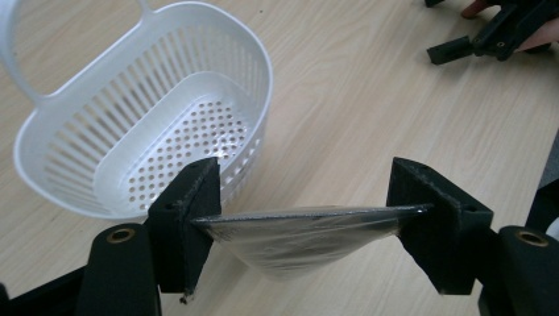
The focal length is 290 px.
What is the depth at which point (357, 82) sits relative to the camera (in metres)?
0.32

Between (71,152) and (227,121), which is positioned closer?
(71,152)

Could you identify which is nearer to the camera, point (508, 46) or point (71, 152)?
point (71, 152)

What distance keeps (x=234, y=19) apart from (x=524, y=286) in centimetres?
20.9

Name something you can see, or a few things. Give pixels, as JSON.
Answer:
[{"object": "clear disc", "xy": [303, 233]}]

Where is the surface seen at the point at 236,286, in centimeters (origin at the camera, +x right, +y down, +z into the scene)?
(-3.5, 10.4, 23.2)

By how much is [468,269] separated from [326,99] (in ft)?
0.83

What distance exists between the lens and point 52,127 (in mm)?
177

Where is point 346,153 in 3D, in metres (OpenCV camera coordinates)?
(0.065, -0.005, 0.283)

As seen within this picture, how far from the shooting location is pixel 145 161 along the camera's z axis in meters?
0.26

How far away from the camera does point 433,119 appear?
0.31m

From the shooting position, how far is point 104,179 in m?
0.23

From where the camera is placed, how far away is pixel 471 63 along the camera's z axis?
34.0 centimetres

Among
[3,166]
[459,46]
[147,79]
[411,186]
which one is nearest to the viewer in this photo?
[411,186]

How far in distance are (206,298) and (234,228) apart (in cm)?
18.7

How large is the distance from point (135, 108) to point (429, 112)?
0.29 metres

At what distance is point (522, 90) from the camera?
0.33 metres

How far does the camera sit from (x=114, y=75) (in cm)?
19.8
